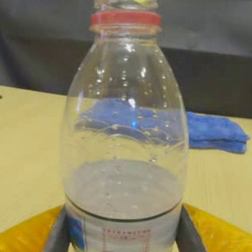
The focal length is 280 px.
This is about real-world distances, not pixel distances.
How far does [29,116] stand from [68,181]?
520 mm

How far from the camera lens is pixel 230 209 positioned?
0.292 m

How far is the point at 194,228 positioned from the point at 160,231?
0.017m

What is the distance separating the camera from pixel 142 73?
107 millimetres

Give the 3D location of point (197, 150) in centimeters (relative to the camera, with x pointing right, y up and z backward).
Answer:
(12.5, -5.0, -47.1)

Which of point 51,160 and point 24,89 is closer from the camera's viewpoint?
point 51,160

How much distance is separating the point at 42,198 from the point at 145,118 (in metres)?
0.233

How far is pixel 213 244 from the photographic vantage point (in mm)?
104

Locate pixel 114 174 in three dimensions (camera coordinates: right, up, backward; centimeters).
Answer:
(-0.4, -2.2, -10.8)

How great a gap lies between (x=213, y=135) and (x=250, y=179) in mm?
153

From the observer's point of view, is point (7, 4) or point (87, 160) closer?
point (87, 160)

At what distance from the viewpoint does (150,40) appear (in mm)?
113

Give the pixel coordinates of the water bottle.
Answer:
(125, 176)

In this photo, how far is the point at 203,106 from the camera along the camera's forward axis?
2.414 ft

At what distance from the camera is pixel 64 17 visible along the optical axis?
2.546 ft

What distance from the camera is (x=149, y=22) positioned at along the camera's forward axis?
0.108 metres

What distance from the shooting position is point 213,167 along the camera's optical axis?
0.404 meters
